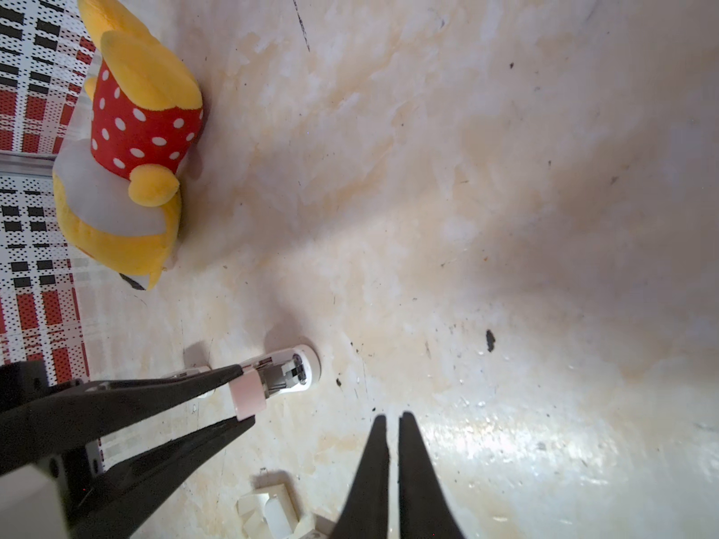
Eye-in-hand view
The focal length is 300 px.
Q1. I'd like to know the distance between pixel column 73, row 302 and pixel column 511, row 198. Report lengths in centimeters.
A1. 92.9 cm

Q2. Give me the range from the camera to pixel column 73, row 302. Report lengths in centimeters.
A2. Its depth is about 73.8 cm.

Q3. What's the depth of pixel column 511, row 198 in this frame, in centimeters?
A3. That's 11.7 cm.

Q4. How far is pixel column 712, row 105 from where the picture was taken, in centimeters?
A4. The camera is 7.8 cm from pixel column 712, row 105.

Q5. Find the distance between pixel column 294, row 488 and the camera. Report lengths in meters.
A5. I'd say 0.241 m.

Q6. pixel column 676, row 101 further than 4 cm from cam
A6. Yep.

